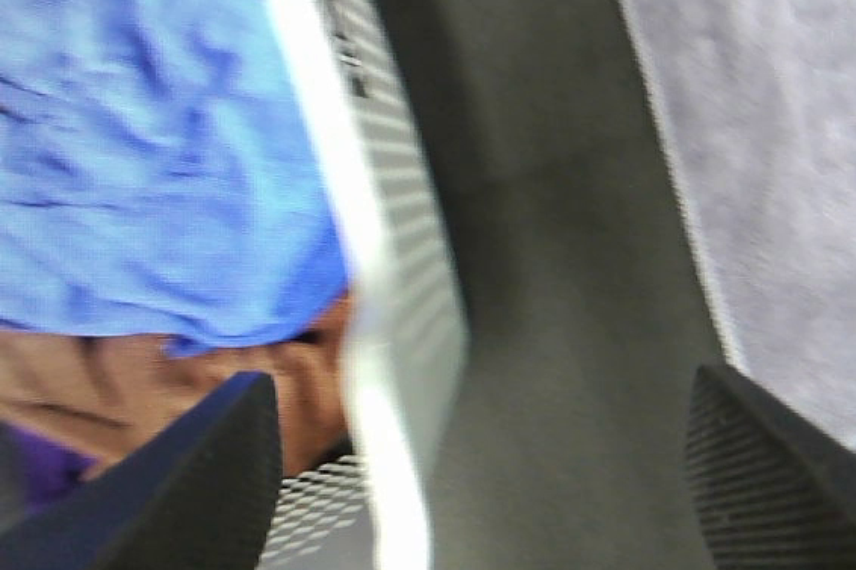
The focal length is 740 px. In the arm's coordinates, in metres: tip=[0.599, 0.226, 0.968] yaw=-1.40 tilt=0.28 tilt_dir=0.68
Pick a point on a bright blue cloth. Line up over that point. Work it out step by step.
Bright blue cloth: at (162, 195)
Spot straight below the gripper: (540, 237)
Offset right in the picture: about -0.152 m
Offset up in the picture: about 0.020 m
Picture right, in the arm's axes = (cos(yaw), sin(yaw)) = (cos(-1.40), sin(-1.40)) = (0.170, -0.985)
Picture up, in the arm's axes = (-sin(yaw), cos(yaw)) = (0.985, 0.170)
Move = offset right * picture right + offset up * picture up = -0.152 * (0.170, -0.985) + 0.020 * (0.985, 0.170) = (-0.006, 0.153) m
New position = tip + move = (0.599, 0.226) + (-0.006, 0.153) = (0.593, 0.379) m
Distance to move = sqrt((-0.006)^2 + 0.153^2) = 0.153 m
Lined up already (within 0.02 m)? 0.153 >= 0.02, so no
